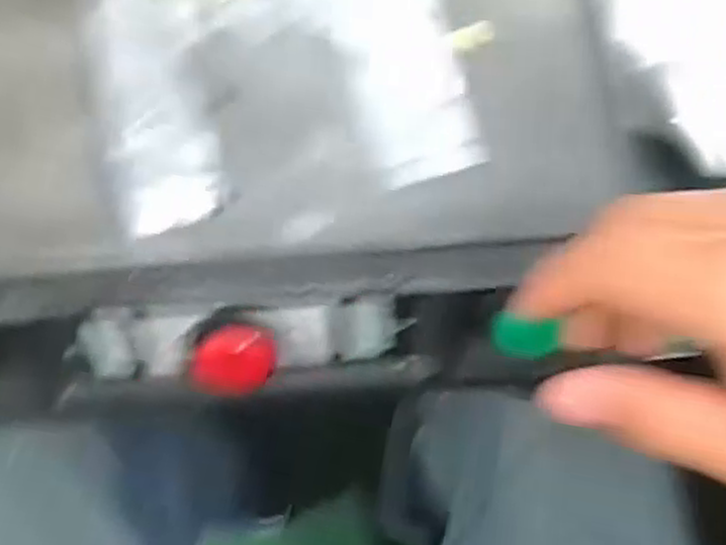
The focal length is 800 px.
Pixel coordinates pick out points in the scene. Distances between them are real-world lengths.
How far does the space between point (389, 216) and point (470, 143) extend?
0.050 m

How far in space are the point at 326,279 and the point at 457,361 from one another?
3.19 inches

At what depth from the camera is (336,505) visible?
1065 millimetres

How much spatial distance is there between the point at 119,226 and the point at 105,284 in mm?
27

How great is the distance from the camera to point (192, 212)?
346 millimetres

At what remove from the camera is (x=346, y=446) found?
1.069m

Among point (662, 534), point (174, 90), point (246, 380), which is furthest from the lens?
point (662, 534)

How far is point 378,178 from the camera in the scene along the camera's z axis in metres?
0.353

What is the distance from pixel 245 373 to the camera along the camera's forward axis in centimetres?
37.7

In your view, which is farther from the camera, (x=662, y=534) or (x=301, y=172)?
(x=662, y=534)

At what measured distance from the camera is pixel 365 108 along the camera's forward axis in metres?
0.357

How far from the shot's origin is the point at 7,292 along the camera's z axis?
0.356 m

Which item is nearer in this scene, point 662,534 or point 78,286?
point 78,286

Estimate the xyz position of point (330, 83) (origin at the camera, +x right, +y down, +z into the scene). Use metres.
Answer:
(-0.016, -0.088, 0.359)

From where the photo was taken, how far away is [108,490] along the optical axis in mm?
531

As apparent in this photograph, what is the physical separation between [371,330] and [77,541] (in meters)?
0.276

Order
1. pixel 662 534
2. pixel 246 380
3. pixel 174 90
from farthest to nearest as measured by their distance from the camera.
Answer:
pixel 662 534 → pixel 246 380 → pixel 174 90

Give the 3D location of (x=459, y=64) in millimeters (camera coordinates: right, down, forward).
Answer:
(44, -97, 359)

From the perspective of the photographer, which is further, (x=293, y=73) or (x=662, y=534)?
(x=662, y=534)

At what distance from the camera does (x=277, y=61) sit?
35.6 cm

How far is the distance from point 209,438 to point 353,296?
340mm

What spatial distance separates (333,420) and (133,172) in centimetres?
75.4

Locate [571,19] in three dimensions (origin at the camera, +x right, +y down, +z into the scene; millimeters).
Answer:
(102, -126, 382)
